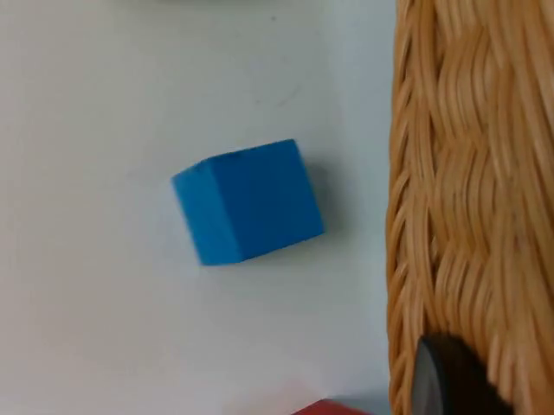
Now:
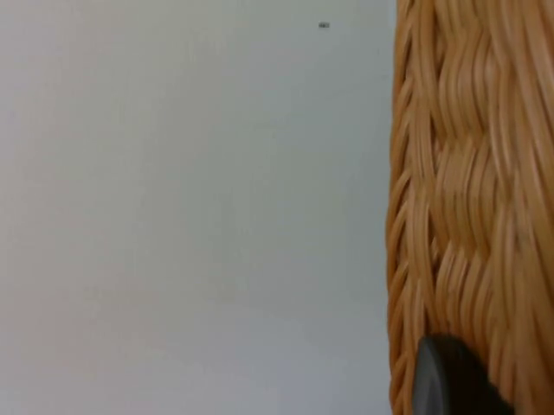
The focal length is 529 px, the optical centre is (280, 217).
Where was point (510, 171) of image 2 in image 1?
moved
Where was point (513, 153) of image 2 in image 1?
moved
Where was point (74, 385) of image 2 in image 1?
out of view
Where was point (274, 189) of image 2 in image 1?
out of view
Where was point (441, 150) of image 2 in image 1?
moved
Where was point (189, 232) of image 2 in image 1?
out of view
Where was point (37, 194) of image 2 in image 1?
out of view
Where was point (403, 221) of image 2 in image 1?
on the gripper
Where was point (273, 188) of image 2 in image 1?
out of view
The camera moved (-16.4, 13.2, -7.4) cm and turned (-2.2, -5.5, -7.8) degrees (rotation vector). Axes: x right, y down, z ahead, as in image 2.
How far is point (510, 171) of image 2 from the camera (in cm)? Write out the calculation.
In image 1: it moved, so can't triangulate
Depth ≈ 8.8 cm
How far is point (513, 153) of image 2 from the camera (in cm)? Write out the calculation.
In image 1: it moved, so can't triangulate
Depth ≈ 8.7 cm
